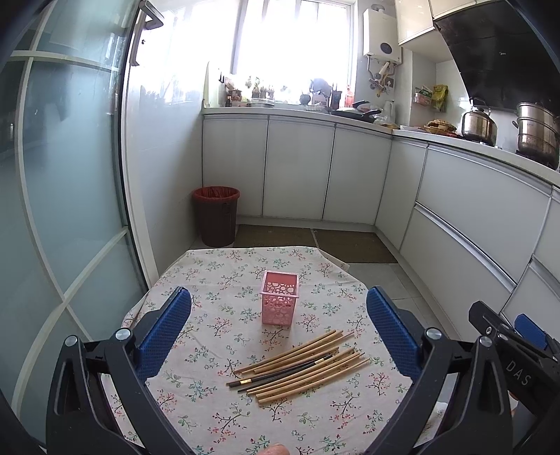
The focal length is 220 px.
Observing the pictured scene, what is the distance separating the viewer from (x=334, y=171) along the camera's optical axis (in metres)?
1.31

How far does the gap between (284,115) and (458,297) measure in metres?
1.28

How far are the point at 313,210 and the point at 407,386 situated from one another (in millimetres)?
1216

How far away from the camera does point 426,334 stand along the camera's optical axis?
0.222 ft

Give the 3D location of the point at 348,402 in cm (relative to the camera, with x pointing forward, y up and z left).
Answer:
(31.5, -35.2, -13.8)

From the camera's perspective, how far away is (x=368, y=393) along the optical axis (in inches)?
12.91

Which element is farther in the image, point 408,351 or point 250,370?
point 250,370

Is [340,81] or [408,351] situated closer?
[408,351]

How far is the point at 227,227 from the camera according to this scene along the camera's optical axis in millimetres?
1197

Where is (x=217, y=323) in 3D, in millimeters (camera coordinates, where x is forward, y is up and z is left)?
(486, -236, 157)

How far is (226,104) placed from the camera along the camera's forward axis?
1463mm

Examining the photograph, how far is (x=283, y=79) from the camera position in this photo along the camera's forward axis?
1.54 m

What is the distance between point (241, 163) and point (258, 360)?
44.23 inches

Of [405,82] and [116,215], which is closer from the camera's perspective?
[116,215]

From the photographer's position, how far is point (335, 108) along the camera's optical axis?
156.1cm

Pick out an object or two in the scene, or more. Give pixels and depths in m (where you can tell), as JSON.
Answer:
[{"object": "pink perforated holder", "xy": [280, 298]}, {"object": "floral cloth", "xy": [210, 276], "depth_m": 0.640}, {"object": "red liner", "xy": [217, 191], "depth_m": 1.286}, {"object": "frosted glass door", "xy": [70, 174]}]

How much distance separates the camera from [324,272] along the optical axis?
2.261 ft

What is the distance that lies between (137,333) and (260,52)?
6.912ft
